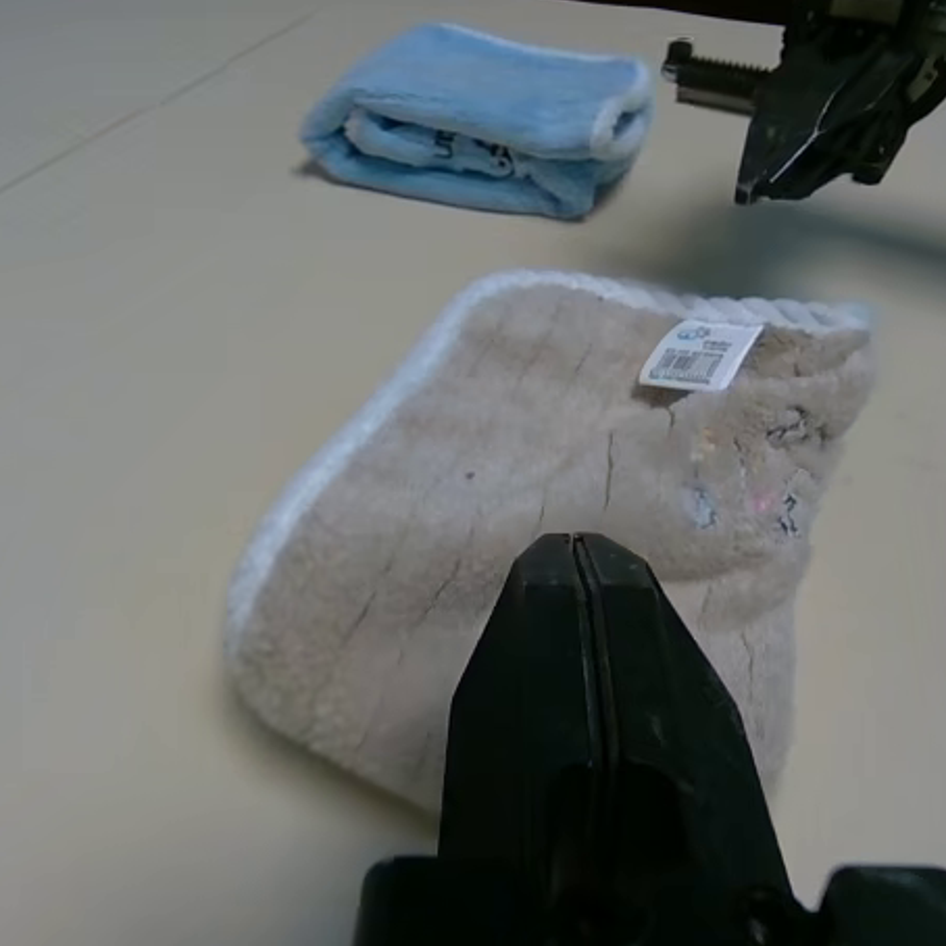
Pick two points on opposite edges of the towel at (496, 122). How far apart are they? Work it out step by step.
True size ~ 15.3 cm
Edges: (331, 92), (638, 149)
Apparent size = sqrt((638 - 331)**2 + (149 - 92)**2) = 312 px
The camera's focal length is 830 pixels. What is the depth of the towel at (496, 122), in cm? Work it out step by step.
Distance = focal length * true size / apparent size = 830 * 15.3 / 312 = 40.7 cm
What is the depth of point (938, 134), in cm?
47.3
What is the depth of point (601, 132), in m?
0.37
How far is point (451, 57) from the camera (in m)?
0.43
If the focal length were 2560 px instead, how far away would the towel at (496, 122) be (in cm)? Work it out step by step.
Distance = focal length * true size / apparent size = 2560 * 15.3 / 312 = 125.5 cm
